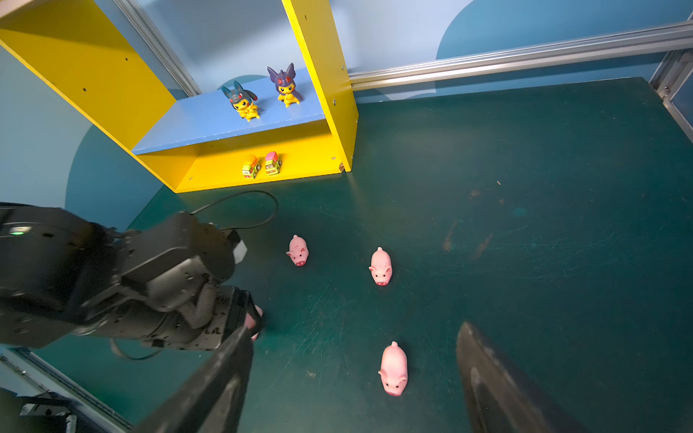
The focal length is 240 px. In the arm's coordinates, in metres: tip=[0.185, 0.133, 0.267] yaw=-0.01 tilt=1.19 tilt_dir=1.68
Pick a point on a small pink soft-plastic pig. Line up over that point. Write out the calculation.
Small pink soft-plastic pig: pixel (393, 373)
Going straight down, the gripper lands at: (408, 399)
Offset right in the image ≈ -0.012 m
Offset up in the image ≈ 0.022 m
Image right, in the arm's axes = (cos(yaw), sin(yaw)) = (cos(-0.01), sin(-0.01)) = (1.000, -0.010)
Image up, in the arm's axes = (-sin(yaw), cos(yaw)) = (0.010, 1.000)
Move = offset right · image right + offset up · image up = -0.012 · (1.000, -0.010) + 0.022 · (0.010, 1.000) = (-0.012, 0.022) m
Goal = tip + move = (0.185, 0.133) + (-0.012, 0.022) = (0.173, 0.155) m
Distance to move = √((-0.012)² + 0.022²) = 0.025 m
Already lined up (within 0.02 m)? 0.025 ≥ 0.02, so no
